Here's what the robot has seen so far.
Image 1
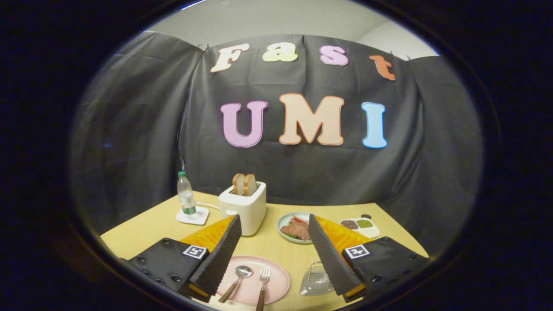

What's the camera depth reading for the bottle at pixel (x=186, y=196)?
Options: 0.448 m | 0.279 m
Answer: 0.448 m
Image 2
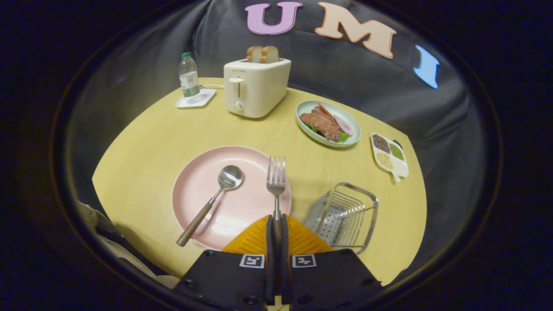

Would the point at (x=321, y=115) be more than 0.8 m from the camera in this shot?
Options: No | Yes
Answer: No
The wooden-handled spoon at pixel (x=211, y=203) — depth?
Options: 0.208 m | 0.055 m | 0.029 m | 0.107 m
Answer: 0.208 m
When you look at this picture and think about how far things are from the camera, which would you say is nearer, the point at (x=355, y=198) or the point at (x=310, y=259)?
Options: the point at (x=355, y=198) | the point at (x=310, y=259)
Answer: the point at (x=310, y=259)
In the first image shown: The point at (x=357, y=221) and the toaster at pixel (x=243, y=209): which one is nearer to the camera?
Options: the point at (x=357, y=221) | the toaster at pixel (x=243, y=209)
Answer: the toaster at pixel (x=243, y=209)
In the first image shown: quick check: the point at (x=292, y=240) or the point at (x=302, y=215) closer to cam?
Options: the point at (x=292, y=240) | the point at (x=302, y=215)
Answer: the point at (x=292, y=240)
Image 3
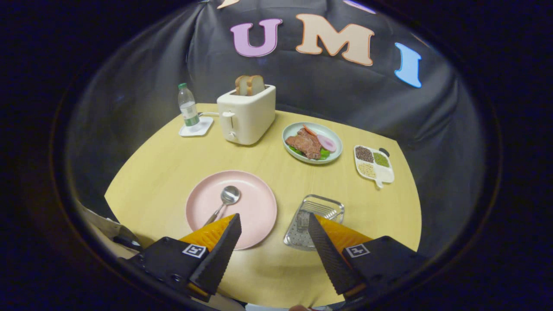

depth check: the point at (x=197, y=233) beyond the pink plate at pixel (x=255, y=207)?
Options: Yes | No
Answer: No
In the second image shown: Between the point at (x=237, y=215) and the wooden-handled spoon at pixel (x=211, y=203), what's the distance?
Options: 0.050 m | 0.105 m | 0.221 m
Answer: 0.050 m
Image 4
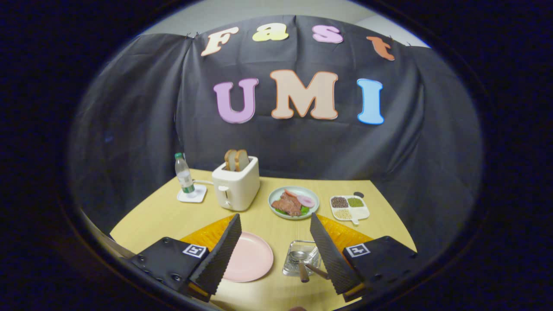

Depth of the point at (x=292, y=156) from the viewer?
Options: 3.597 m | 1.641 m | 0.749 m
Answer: 0.749 m
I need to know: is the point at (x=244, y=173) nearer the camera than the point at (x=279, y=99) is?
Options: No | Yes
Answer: Yes
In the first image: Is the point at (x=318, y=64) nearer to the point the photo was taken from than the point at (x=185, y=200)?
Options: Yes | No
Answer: No
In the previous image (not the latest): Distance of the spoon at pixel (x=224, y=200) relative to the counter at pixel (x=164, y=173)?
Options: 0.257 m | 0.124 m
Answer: 0.257 m
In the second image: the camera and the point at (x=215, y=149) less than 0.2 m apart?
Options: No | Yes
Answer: No
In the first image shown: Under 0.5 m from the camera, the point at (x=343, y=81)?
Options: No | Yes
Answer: No
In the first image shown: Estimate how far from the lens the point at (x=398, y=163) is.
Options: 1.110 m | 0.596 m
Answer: 0.596 m
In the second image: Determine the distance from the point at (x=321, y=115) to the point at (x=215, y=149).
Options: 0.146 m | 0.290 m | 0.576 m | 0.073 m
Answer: 0.290 m
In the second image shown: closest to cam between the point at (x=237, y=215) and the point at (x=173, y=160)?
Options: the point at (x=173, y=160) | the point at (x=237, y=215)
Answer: the point at (x=237, y=215)
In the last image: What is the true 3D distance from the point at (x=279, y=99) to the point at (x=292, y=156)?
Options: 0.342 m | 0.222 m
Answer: 0.342 m
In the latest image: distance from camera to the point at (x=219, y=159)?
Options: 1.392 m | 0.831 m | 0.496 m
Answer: 0.831 m
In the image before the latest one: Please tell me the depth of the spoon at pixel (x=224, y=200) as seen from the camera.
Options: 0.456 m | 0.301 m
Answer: 0.301 m
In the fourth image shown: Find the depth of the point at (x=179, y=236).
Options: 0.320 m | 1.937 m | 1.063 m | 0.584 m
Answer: 0.320 m
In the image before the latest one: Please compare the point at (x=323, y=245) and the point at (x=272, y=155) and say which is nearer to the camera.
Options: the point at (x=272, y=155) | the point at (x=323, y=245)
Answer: the point at (x=323, y=245)
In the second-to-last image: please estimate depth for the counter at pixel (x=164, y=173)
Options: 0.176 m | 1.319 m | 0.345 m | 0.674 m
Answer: 0.345 m
